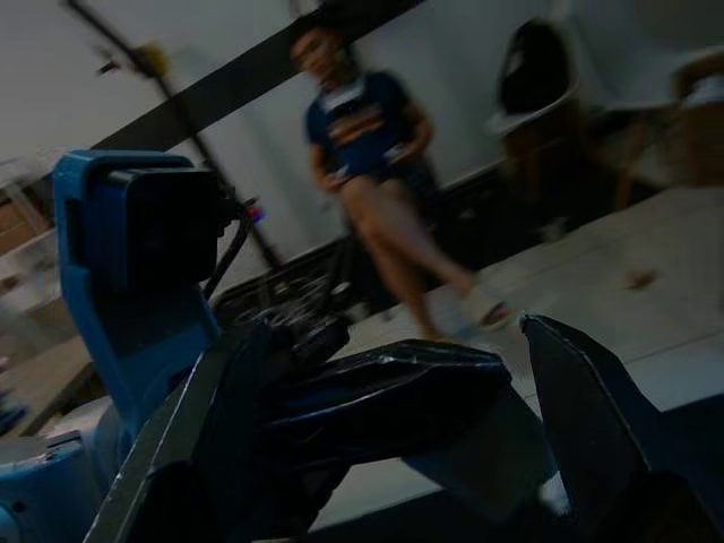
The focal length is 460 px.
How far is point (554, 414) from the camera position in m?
0.090

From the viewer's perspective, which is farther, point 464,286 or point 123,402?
point 464,286

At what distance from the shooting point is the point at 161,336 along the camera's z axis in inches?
6.15

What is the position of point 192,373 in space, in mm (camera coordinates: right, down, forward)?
(-32, 20, 85)

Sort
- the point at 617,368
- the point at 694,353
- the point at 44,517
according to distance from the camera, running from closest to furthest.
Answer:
the point at 617,368 → the point at 44,517 → the point at 694,353

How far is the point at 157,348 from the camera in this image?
0.154m

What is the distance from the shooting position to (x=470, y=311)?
1.052 m

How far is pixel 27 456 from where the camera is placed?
169 mm

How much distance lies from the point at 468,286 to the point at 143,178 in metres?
0.972

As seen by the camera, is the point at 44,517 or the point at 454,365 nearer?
the point at 454,365

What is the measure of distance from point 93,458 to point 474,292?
951 mm

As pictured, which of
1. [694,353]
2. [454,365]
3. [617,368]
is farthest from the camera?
[694,353]

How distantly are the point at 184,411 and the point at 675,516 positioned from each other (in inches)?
2.91

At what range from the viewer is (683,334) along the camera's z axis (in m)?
0.965

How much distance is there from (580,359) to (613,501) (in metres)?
0.023

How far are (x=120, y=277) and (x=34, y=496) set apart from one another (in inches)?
3.51

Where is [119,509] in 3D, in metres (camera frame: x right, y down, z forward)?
(-0.034, 0.034, 0.064)

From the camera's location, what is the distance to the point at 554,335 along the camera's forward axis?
9.5 cm

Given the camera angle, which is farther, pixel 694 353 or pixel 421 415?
pixel 694 353

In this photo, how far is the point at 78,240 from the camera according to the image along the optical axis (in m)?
0.139

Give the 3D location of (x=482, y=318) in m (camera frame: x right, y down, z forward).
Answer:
(0.271, 0.121, 1.034)

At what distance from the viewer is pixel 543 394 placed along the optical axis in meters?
0.097

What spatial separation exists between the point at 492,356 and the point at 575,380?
35 millimetres
